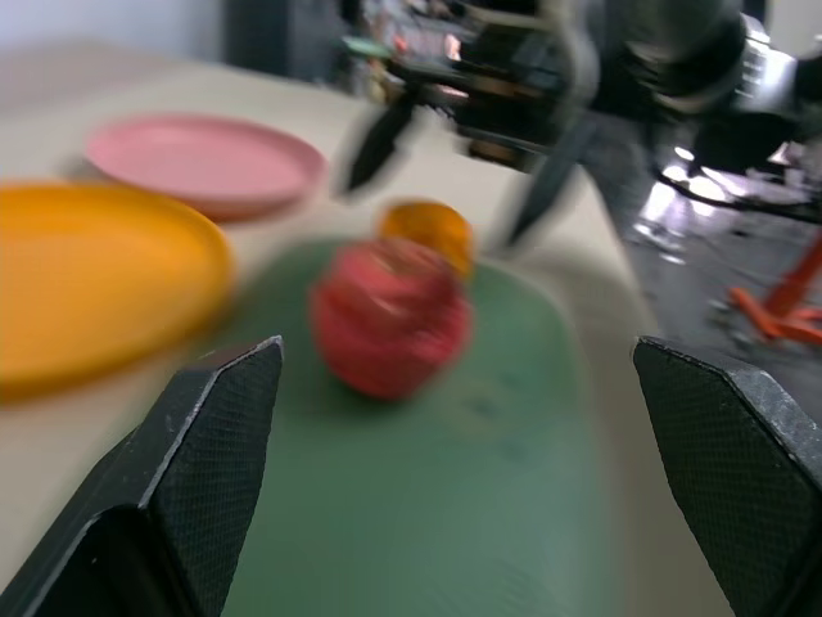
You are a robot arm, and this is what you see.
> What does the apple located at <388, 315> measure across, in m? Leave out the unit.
0.074
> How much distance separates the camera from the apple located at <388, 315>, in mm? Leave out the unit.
219
